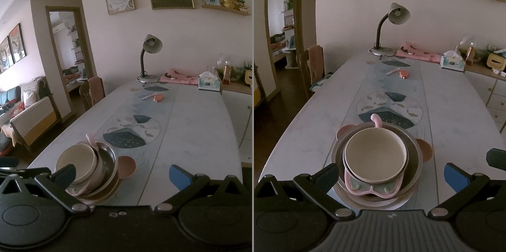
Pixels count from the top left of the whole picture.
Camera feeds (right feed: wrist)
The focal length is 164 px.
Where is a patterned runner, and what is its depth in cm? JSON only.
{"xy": [393, 101], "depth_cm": 65.7}
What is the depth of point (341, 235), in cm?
4.5
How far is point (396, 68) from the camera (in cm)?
95.1
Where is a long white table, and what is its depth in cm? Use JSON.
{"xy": [459, 119], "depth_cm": 60.5}
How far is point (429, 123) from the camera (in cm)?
57.0
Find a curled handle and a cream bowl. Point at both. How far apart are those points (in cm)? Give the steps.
Curled handle: pixel (377, 120), depth ≈ 35.9 cm
Cream bowl: pixel (375, 155), depth ≈ 30.3 cm
Offset in the image plane ≈ 6.6 cm
Depth offset = 35.9 − 30.3 = 5.6 cm
Straight-line distance = √(offset in the image plane² + depth offset²) = √(6.6² + 5.6²) = 8.7 cm
